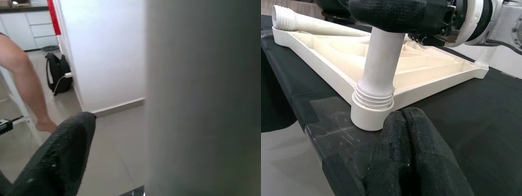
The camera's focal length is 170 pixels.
Question: How do the socket near x=371, y=116 and pixel x=374, y=38 compare, which is closer to the camera?
Answer: Pixel x=374, y=38 sits closer.

Question: distance from pixel x=282, y=60 to the socket near x=371, y=116 in cm?
Answer: Around 21.8 cm.

Question: What's the depth to pixel x=282, y=60 in cm?
Answer: About 27.9 cm.

Question: Give the 3D distance separating pixel x=328, y=54 and pixel x=467, y=97. (in cm)
Answer: About 28.9 cm, straight-line.

Question: Find the depth of pixel x=351, y=11. (in cm)
Answer: It's 9.5 cm away.

Question: Quick one: depth of pixel x=325, y=167 in cm?
Answer: Maybe 13.3 cm.

